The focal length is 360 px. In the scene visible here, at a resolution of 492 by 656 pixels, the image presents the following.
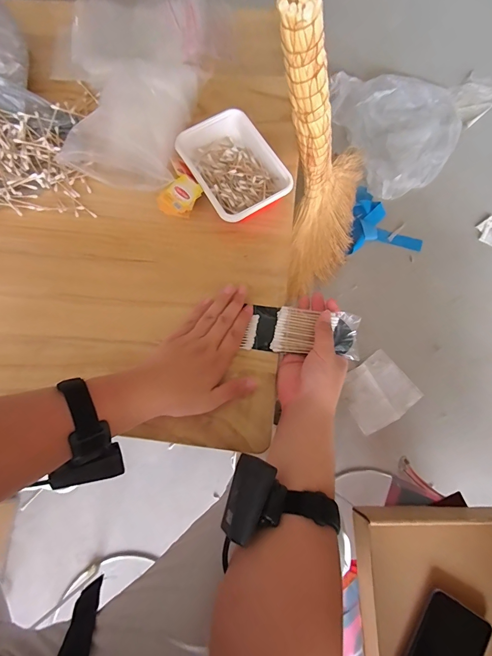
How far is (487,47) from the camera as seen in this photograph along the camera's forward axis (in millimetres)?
1149

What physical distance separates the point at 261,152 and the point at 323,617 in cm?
55.1

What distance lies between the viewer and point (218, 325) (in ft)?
1.482

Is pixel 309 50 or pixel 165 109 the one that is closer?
pixel 309 50

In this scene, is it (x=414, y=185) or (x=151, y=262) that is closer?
(x=151, y=262)

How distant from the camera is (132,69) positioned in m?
0.547

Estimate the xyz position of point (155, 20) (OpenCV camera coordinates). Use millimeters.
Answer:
(-156, -528, 610)

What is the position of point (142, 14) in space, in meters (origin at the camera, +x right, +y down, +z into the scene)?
(-0.180, -0.547, 0.618)

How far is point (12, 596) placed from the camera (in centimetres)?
80.1

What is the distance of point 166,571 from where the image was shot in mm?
388

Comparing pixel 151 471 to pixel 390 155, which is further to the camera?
pixel 390 155

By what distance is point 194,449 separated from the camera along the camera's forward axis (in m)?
0.881

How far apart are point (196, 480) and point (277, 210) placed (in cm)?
65.7

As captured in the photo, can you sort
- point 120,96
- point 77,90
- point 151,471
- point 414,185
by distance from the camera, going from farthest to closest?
1. point 414,185
2. point 151,471
3. point 77,90
4. point 120,96

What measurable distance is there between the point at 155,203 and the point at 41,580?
89.0 cm

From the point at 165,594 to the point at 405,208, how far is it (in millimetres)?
1066

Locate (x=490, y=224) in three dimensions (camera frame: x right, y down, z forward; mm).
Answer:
(681, -289, 990)

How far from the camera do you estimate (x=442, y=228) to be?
1.013 meters

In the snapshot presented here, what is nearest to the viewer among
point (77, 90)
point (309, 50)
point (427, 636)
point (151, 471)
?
point (309, 50)

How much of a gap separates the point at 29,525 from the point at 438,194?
140.4 cm

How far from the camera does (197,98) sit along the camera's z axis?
1.881 ft

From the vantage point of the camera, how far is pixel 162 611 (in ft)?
1.135

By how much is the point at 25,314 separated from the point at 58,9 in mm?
587
